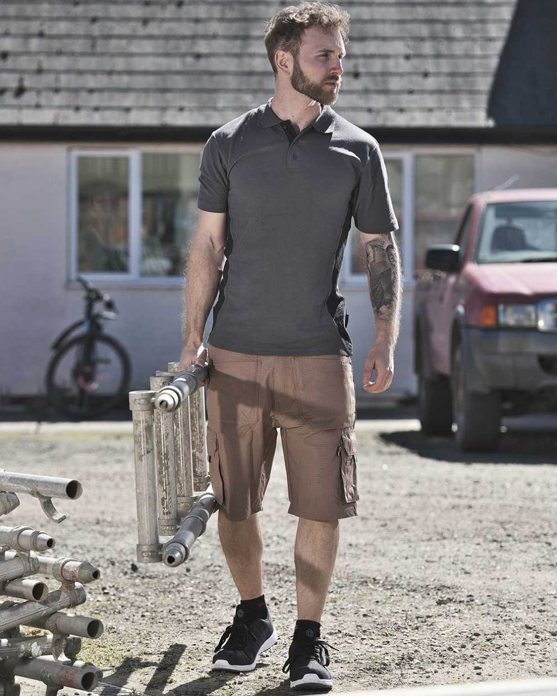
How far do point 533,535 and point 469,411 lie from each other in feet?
16.2

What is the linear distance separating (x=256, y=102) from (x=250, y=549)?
672 inches

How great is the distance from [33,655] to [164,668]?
111 centimetres

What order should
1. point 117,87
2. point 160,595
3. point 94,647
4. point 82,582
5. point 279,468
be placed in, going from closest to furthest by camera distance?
point 82,582 → point 94,647 → point 160,595 → point 279,468 → point 117,87

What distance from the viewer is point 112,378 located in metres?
23.2

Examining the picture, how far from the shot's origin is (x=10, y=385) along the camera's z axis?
937 inches

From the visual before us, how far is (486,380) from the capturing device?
1567 centimetres

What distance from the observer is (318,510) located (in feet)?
23.5

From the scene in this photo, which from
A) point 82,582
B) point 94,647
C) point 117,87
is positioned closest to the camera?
point 82,582

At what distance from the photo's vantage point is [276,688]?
23.1 ft

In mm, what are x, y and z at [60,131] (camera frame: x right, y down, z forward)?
(-2320, -2314, 23598)

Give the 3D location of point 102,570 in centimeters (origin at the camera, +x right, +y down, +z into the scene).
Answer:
(-80, 102, 1011)

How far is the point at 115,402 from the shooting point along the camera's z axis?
2186 centimetres

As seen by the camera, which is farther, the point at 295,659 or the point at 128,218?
the point at 128,218

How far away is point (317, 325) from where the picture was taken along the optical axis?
721cm

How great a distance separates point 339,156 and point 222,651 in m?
1.69

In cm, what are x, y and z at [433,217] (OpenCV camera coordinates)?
(175, -148, 2501)

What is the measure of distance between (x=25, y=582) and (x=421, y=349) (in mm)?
13352

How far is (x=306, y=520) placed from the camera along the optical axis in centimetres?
726

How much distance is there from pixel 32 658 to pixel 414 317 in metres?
14.2

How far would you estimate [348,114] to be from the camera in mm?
23971

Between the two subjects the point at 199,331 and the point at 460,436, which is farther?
the point at 460,436

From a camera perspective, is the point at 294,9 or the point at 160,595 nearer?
the point at 294,9
